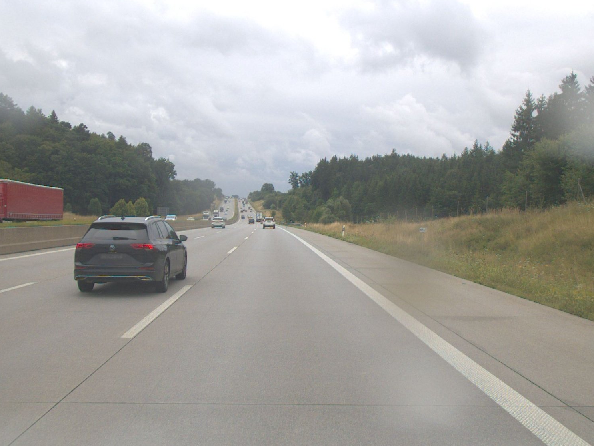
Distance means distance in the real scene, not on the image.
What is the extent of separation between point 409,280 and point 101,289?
8656 mm

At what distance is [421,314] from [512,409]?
5.16 m

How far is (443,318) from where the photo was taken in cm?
998

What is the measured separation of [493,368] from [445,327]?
8.20 ft

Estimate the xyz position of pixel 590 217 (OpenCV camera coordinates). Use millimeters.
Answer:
(11669, -188, 25794)

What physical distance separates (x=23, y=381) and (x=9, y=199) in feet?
172

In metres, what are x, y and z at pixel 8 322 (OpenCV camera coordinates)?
(-4.08, 1.34, 9.10)

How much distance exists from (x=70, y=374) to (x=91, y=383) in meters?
0.40

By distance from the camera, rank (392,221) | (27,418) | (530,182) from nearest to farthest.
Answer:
(27,418)
(530,182)
(392,221)

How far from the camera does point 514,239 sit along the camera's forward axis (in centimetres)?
2796

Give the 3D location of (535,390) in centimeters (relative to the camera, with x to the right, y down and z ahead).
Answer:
(215, 144, 585)

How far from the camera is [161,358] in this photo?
6.95 metres

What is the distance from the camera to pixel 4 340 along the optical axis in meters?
7.79

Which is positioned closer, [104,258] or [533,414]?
[533,414]

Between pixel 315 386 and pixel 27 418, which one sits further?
pixel 315 386

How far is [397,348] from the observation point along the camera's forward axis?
774 cm

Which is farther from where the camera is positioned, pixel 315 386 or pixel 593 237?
pixel 593 237

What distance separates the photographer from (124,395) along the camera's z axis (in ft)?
18.0

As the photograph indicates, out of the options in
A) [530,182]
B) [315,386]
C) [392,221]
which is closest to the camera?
[315,386]

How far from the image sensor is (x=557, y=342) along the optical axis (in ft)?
26.8

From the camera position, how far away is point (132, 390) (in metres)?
5.68

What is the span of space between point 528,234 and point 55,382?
82.9ft

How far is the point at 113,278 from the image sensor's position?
987cm
